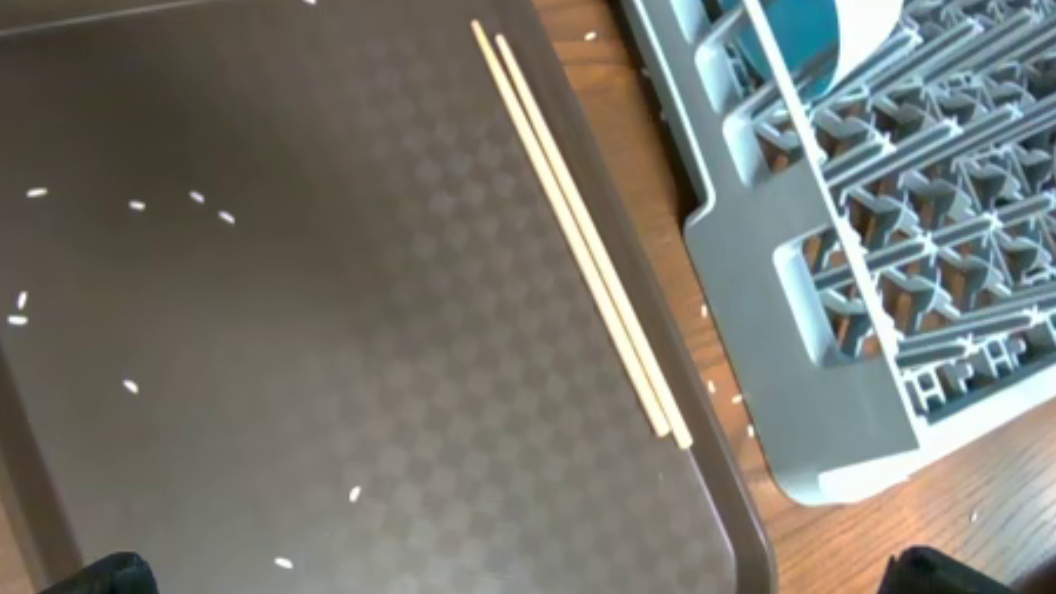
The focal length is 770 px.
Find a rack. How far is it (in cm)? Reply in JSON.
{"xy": [824, 426], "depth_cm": 36.9}
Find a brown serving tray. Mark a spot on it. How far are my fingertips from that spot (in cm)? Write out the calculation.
Where the fingertips would meet: pixel (514, 590), depth ≈ 9.5 cm
Brown serving tray: pixel (306, 299), depth ≈ 34.6 cm
Ahead = object depth − fingertip depth = 34.6 − 9.5 = 25.1 cm
Right of the fingertips ≈ -9.7 cm
Down from the fingertips ≈ -4.3 cm
Total distance = √(ahead² + right² + down²) = √(25.1² + (-9.7)² + (-4.3)²) = 27.3 cm
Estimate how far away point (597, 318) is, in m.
0.395
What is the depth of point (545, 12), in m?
0.431
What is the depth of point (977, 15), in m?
0.551
